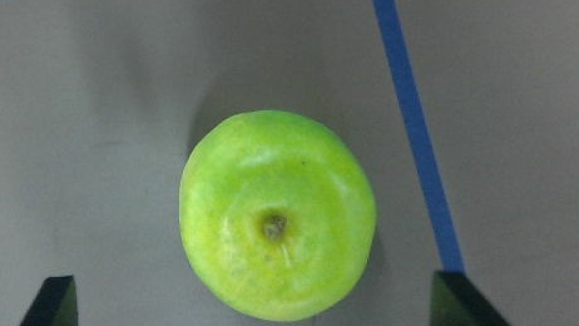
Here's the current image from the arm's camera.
Could you work out the full three-part move from my fingertips to the apple?
1 inch right / 0 inches up / 2 inches forward

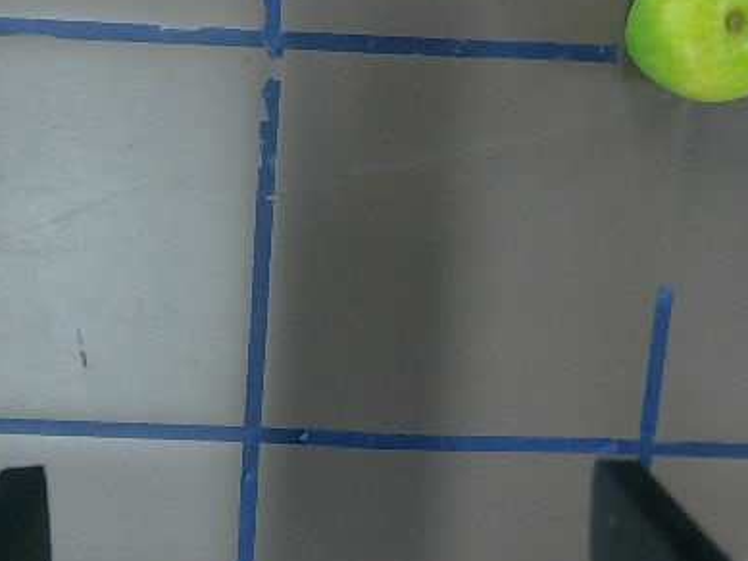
Could you work out the full three-part move from my fingertips to the apple?
8 inches right / 4 inches up / 11 inches forward

